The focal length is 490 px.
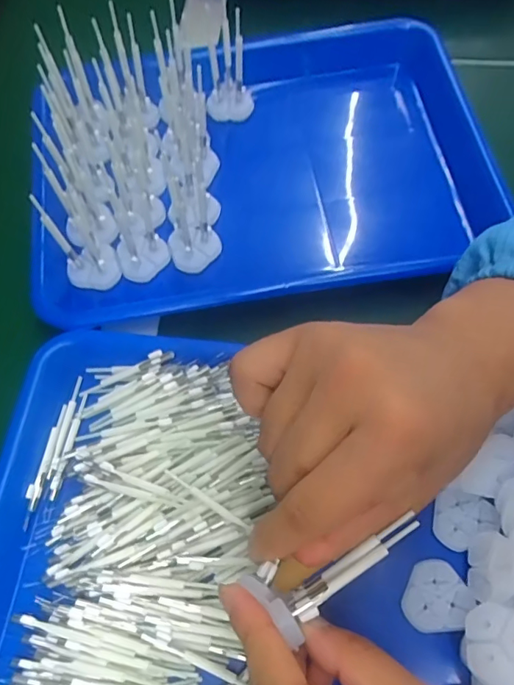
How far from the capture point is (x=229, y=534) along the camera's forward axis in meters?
0.258

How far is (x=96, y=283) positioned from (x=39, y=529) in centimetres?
17.4

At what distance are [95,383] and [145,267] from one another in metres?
0.091

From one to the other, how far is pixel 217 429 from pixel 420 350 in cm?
13.0

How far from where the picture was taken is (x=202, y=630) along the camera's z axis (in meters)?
0.233

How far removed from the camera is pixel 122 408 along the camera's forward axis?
0.300 m

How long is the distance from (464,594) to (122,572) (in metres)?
0.184

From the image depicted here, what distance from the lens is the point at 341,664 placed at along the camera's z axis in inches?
6.58

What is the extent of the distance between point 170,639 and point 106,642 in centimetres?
3.2

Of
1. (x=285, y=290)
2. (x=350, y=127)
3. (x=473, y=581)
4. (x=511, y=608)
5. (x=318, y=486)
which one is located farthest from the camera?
(x=350, y=127)

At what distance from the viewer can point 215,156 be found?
0.414 meters

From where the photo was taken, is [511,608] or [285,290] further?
[285,290]

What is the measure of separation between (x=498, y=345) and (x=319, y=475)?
0.112 m

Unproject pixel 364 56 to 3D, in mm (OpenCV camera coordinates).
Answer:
(89, -234, 467)

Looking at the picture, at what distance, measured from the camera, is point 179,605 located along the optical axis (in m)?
0.237

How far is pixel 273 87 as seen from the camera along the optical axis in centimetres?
45.7

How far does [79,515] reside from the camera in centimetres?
27.0

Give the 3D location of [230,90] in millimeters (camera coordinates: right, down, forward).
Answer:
(-23, -196, 440)

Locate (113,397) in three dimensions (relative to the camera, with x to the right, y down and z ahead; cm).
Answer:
(-9.2, 3.8, 30.6)

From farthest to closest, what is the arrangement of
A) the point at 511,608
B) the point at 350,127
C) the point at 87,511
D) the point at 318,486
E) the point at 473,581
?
the point at 350,127
the point at 87,511
the point at 473,581
the point at 511,608
the point at 318,486

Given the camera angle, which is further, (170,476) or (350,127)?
(350,127)

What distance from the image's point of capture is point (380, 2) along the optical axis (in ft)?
1.824

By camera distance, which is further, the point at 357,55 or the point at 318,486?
the point at 357,55
